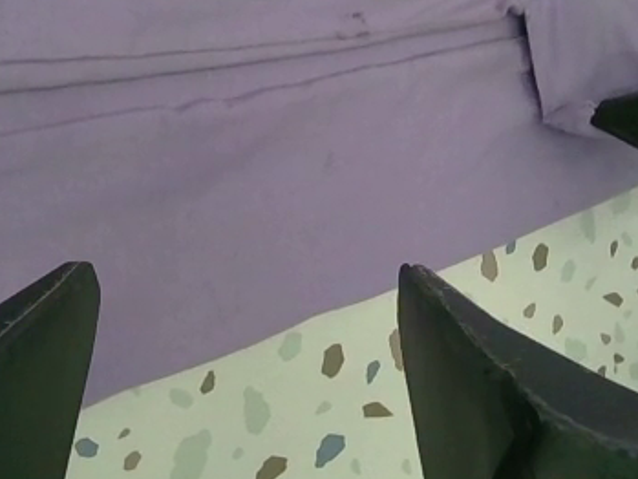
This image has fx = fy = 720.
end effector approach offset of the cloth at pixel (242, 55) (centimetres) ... 16.5
